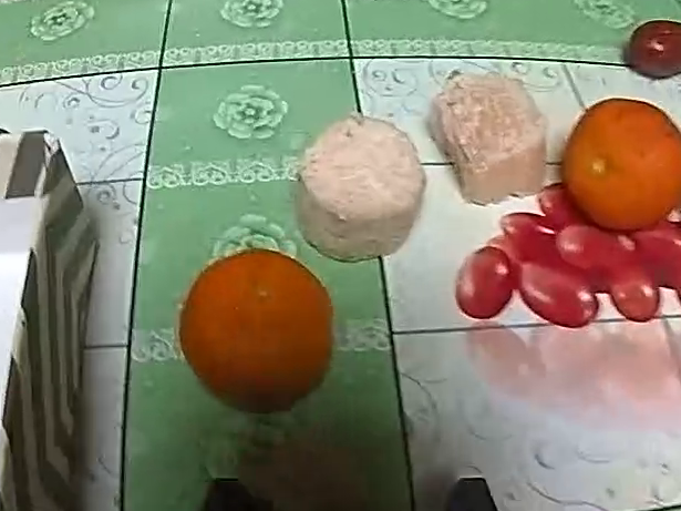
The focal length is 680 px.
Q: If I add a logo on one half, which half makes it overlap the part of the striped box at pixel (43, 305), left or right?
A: Left
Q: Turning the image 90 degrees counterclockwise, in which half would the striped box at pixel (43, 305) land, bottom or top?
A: Bottom
